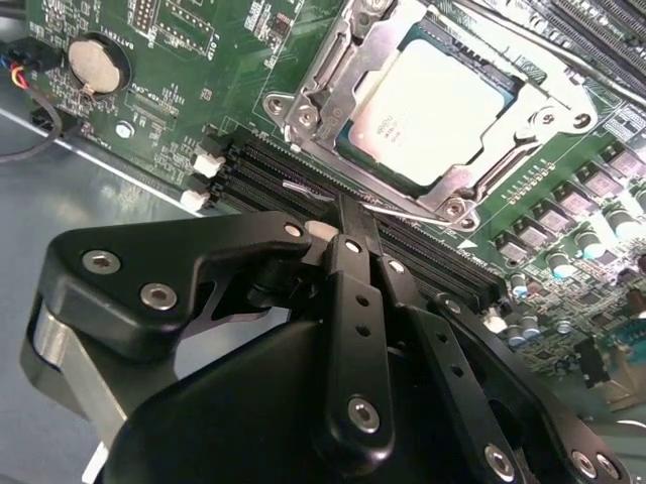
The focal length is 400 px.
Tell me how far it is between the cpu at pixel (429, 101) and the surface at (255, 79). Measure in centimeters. Approx. 6.4 centimeters.
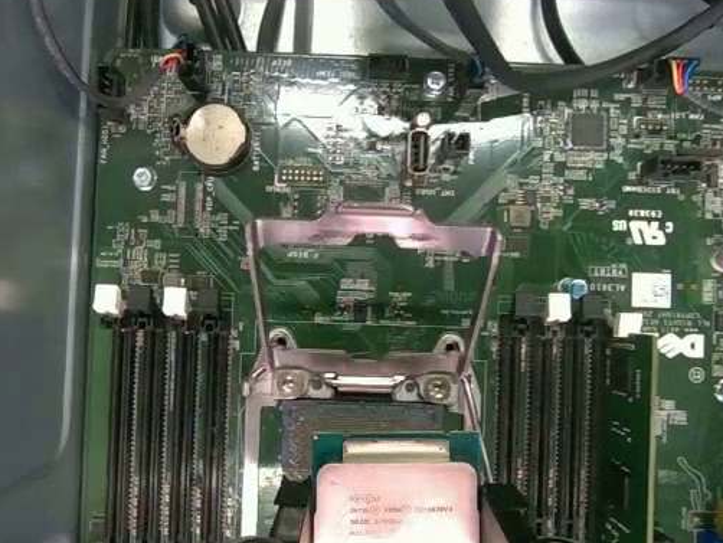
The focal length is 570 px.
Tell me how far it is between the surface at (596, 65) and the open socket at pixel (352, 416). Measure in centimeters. Approx. 13.9 centimeters.
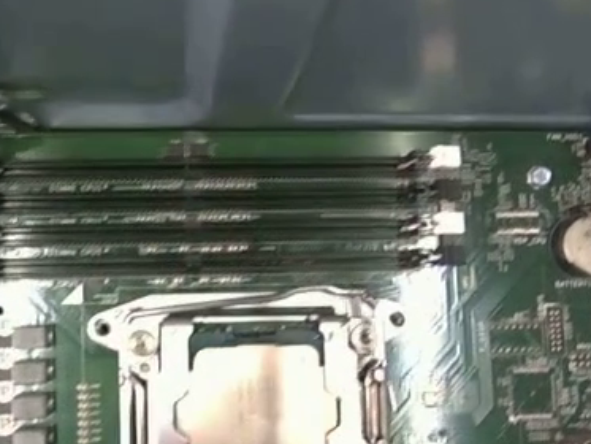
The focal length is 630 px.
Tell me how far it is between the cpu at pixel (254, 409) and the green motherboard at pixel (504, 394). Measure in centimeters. Approx. 8.5 centimeters.
